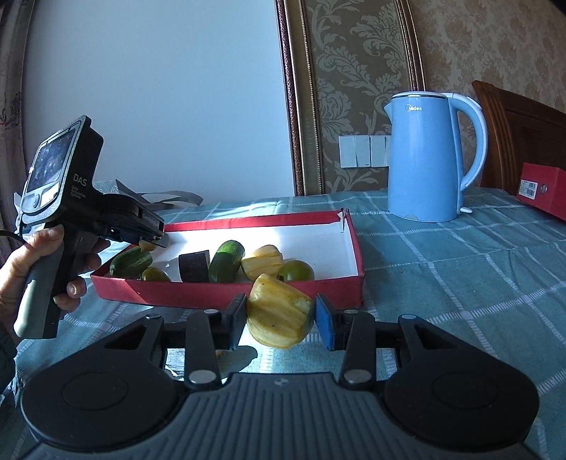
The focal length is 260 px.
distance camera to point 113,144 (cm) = 76.8
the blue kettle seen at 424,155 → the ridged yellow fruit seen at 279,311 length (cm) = 39.9
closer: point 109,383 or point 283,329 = point 109,383
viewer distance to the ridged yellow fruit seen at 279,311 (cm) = 13.2
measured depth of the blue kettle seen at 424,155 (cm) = 39.2
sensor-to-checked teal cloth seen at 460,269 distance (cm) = 26.0
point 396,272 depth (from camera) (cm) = 27.7
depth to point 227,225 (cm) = 41.7
